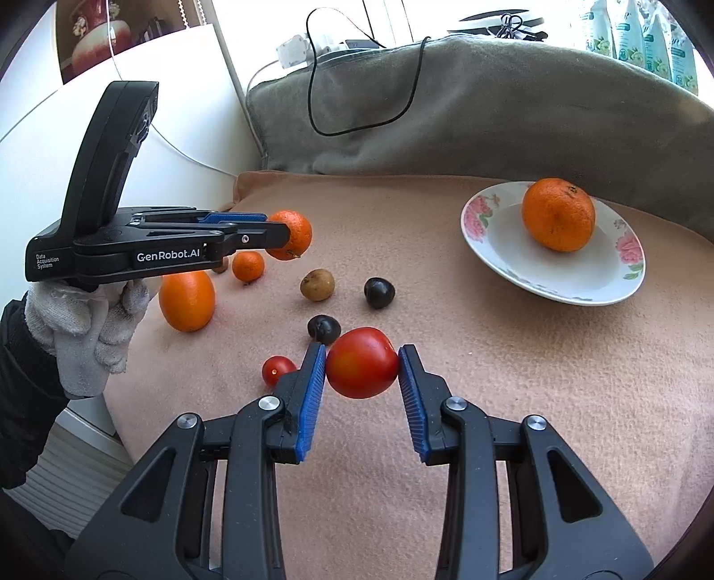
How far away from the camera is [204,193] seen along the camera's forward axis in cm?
42.2

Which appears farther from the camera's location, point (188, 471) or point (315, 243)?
point (315, 243)

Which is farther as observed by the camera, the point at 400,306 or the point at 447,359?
the point at 400,306

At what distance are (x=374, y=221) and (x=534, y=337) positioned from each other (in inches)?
8.32

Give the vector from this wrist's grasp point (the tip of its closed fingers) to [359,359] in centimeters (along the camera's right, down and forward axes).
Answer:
(-0.1, -0.6, -2.3)

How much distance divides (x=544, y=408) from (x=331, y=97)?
1.325 ft

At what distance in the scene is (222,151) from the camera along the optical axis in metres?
0.426

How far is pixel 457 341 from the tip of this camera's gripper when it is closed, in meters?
0.081

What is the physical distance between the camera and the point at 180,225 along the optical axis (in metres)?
0.124

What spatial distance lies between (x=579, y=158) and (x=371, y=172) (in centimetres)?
27.7

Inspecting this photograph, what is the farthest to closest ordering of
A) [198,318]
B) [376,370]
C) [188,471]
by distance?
1. [198,318]
2. [376,370]
3. [188,471]

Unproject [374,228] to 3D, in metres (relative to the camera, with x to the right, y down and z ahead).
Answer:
(0.018, -0.059, 0.300)

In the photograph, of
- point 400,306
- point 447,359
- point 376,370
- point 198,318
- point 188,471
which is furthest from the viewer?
point 198,318

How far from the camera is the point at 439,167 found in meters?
0.313

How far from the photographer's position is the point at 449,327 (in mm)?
185

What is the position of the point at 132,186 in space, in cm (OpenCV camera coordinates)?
(-35.3, -14.9, 30.2)

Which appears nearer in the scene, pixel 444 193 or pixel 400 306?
pixel 400 306

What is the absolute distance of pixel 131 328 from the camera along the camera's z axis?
0.135 meters

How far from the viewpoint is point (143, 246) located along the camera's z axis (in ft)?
0.317

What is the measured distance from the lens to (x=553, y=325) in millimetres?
159

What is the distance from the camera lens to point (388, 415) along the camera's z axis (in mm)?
147

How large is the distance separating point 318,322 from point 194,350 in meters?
0.137

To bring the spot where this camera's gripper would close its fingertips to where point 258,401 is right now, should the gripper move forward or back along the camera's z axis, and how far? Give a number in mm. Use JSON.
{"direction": "back", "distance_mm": 54}

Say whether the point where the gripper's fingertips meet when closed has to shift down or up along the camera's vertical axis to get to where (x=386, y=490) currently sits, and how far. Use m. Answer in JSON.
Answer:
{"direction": "down", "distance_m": 0.074}

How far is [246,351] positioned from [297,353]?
0.049 metres

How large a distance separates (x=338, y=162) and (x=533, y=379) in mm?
381

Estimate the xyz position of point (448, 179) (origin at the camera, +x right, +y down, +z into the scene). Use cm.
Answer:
(11.4, -13.1, 32.1)
